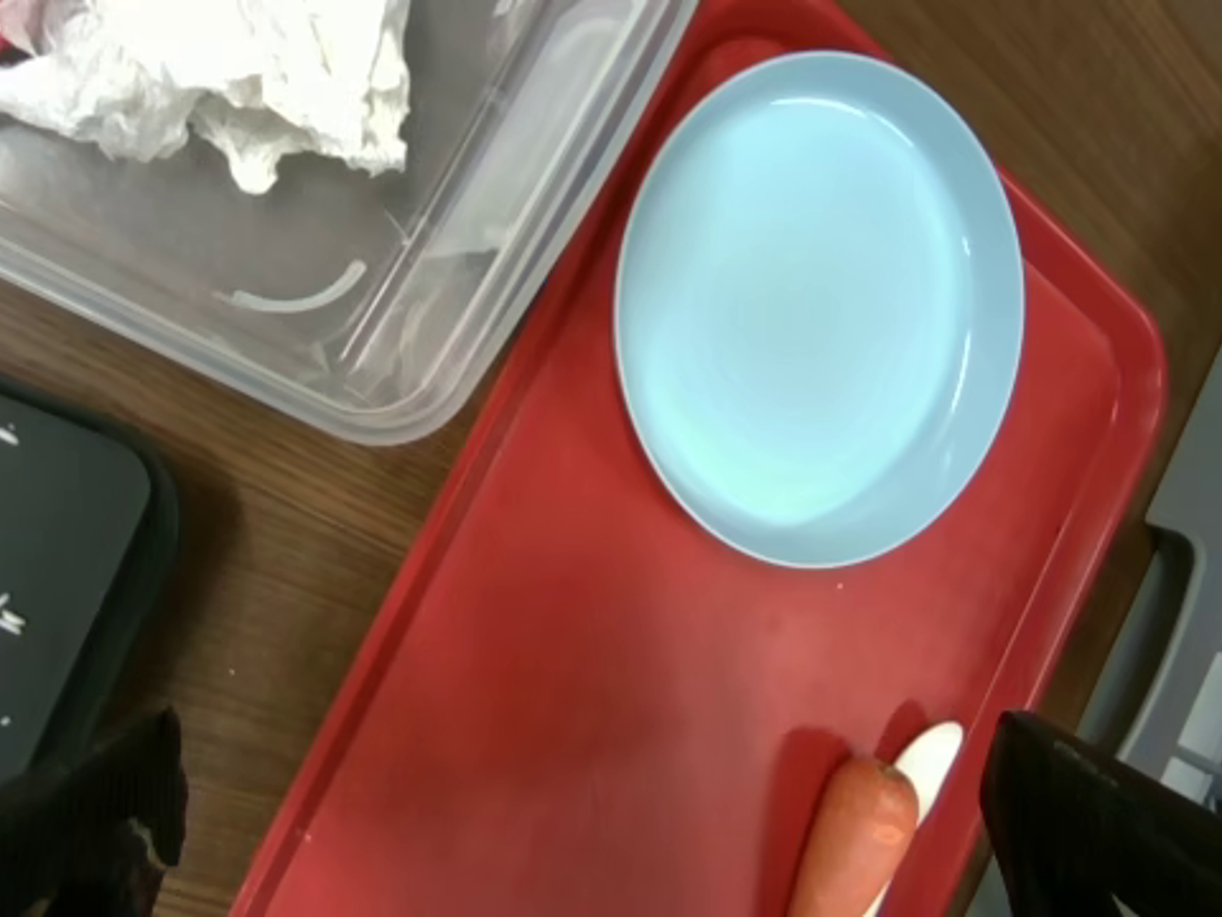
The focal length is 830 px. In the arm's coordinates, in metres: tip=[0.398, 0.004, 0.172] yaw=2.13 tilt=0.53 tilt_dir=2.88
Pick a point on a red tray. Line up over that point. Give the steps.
Red tray: at (619, 686)
Where the gripper would land: (359, 509)
Error right in the picture ≈ 0.092 m
Error up in the picture ≈ -0.072 m
Picture right, in the arm's axes = (cos(yaw), sin(yaw)) = (cos(2.13), sin(2.13)) = (-0.531, 0.848)
Picture up, in the arm's axes = (-sin(yaw), cos(yaw)) = (-0.848, -0.531)
Move = error right × picture right + error up × picture up = 0.092 × (-0.531, 0.848) + (-0.072) × (-0.848, -0.531) = (0.012, 0.116) m
New position = tip + move = (0.398, 0.004) + (0.012, 0.116) = (0.410, 0.120) m
Distance to move = √(0.012² + 0.116²) = 0.117 m
Lined up to begin with (within 0.02 m)? 0.117 ≥ 0.02, so no
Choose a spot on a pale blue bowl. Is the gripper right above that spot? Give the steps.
Pale blue bowl: at (823, 268)
Where the gripper would land: (359, 509)
Error right in the picture ≈ 0.173 m
Error up in the picture ≈ 0.085 m
Picture right, in the arm's axes = (cos(yaw), sin(yaw)) = (cos(2.13), sin(2.13)) = (-0.531, 0.848)
Picture up, in the arm's axes = (-sin(yaw), cos(yaw)) = (-0.848, -0.531)
Move = error right × picture right + error up × picture up = 0.173 × (-0.531, 0.848) + 0.085 × (-0.848, -0.531) = (-0.164, 0.102) m
New position = tip + move = (0.398, 0.004) + (-0.164, 0.102) = (0.234, 0.106) m
Distance to move = √((-0.164)² + 0.102²) = 0.193 m
Lined up (within 0.02 m)? 0.193 ≥ 0.02, so no
